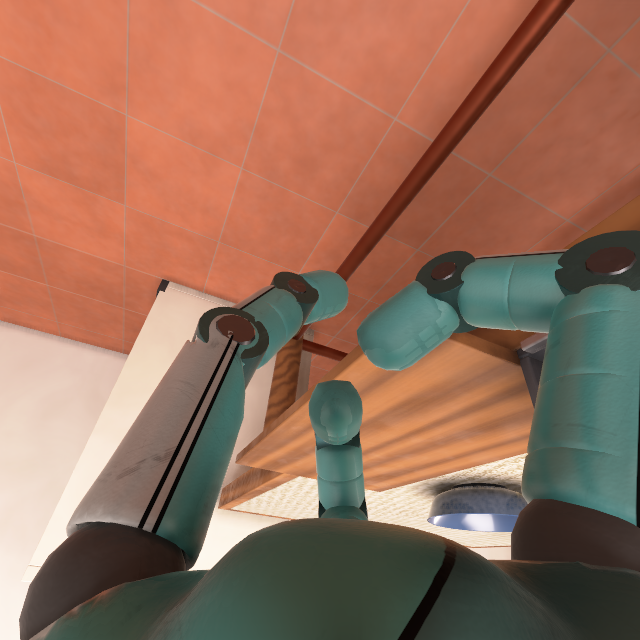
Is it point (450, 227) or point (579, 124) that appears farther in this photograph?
point (450, 227)

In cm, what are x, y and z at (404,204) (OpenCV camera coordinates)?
(19.2, -26.2, 78.4)

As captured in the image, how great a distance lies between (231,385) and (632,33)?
1038mm

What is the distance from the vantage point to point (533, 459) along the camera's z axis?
5.5 cm

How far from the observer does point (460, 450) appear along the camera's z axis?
39.5 centimetres

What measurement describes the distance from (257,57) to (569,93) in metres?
0.688

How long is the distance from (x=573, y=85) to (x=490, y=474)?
2.712 ft

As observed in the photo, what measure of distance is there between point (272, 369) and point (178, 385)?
4.303 ft

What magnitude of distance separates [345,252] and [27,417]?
5.226ft

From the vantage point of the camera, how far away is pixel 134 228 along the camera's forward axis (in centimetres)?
116.5

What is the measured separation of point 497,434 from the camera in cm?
34.7

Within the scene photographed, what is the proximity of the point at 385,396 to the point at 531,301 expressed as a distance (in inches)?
9.21

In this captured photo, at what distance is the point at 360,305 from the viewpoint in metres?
1.392

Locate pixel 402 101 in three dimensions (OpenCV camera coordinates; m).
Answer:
(0.190, -0.504, 0.798)

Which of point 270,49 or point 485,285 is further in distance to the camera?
point 270,49

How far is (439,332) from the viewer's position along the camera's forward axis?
0.305ft

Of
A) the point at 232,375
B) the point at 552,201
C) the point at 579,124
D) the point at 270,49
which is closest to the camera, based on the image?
the point at 232,375

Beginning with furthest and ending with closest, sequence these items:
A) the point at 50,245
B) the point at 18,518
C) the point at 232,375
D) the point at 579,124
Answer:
the point at 18,518, the point at 50,245, the point at 579,124, the point at 232,375

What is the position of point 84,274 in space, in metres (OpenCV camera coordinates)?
(-0.936, -0.181, 1.375)

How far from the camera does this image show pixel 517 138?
84.2 centimetres

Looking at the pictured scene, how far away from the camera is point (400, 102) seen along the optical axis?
31.49 inches

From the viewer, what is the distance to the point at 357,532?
3.1 cm
